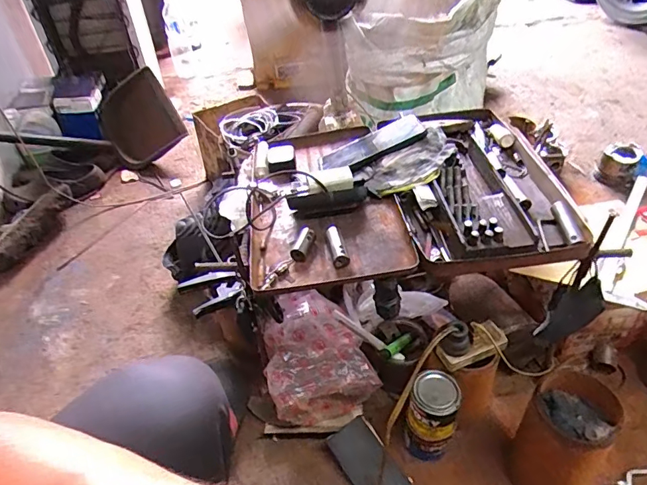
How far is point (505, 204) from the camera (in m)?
0.655
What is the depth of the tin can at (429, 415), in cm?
71.0
